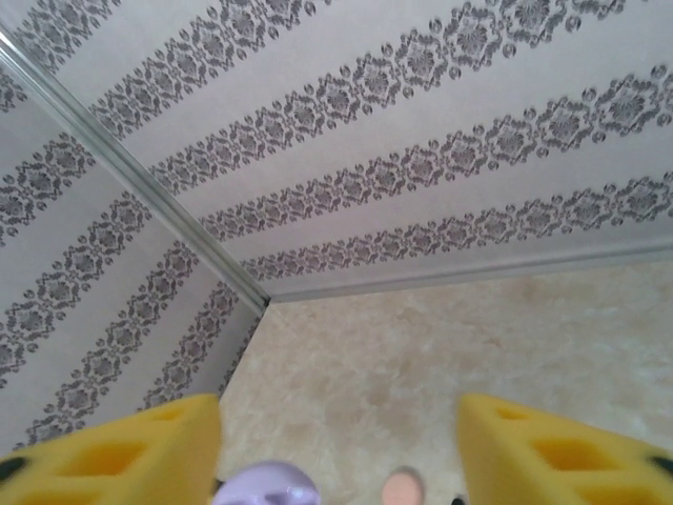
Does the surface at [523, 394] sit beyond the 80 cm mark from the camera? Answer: No
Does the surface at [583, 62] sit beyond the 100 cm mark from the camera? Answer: No
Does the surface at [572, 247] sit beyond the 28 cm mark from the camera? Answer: Yes
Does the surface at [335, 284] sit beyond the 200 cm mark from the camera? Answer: No
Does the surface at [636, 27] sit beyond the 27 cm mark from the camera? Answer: Yes
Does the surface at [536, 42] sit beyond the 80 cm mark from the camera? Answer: No
